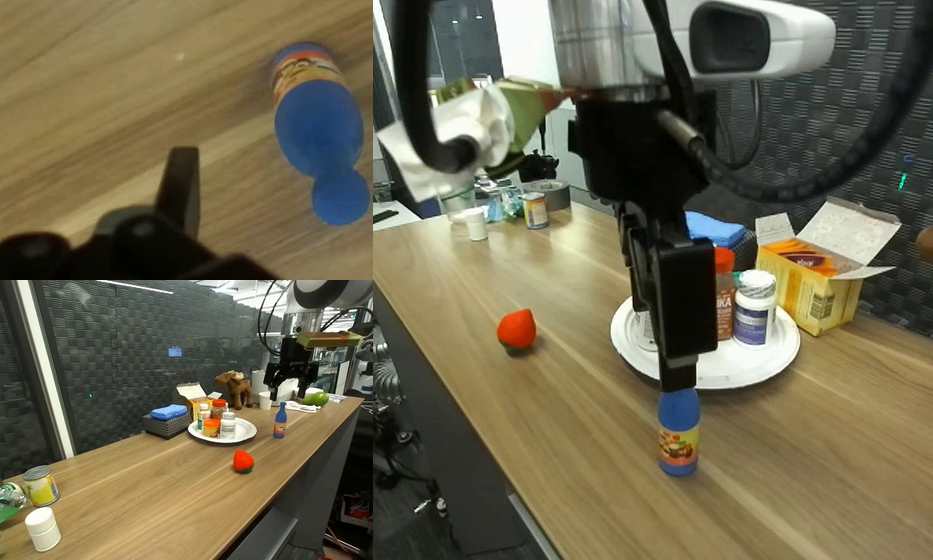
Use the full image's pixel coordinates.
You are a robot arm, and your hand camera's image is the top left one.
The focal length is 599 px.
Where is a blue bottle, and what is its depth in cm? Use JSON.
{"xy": [318, 124], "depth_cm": 20.2}
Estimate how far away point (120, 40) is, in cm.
27.1
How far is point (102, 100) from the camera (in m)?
0.28
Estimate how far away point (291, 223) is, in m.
0.31
